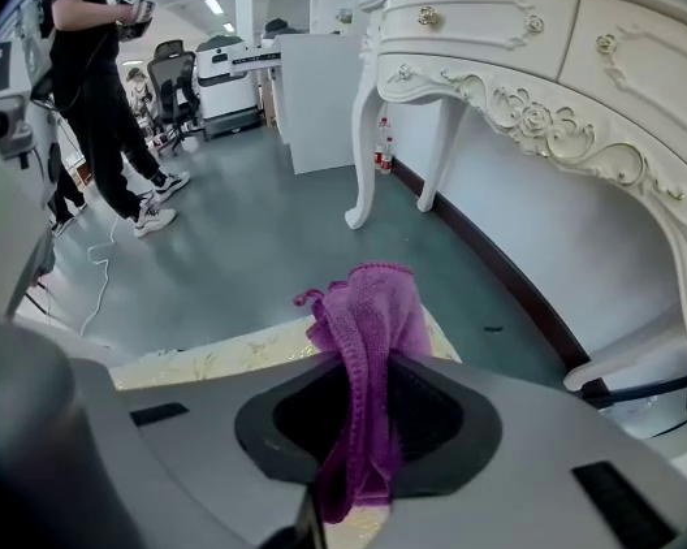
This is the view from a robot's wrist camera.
**In this picture, how far from the camera is point x=255, y=184?**
42.5 inches

**What's the straight distance from point x=370, y=171 over to the cloth at x=364, y=348?**
24.9 inches

